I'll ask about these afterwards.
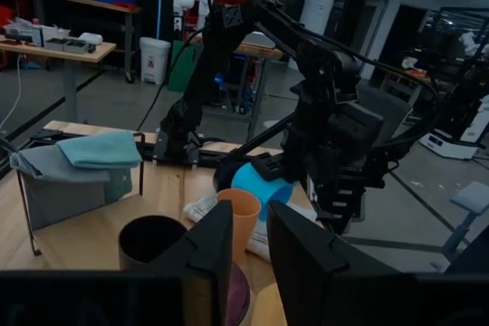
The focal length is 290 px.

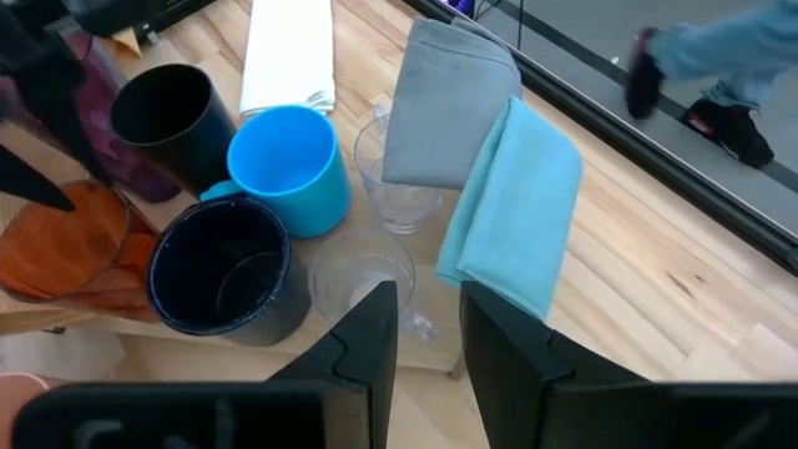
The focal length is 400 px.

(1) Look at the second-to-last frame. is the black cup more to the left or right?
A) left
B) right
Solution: A)
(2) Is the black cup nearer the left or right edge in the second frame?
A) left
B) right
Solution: A)
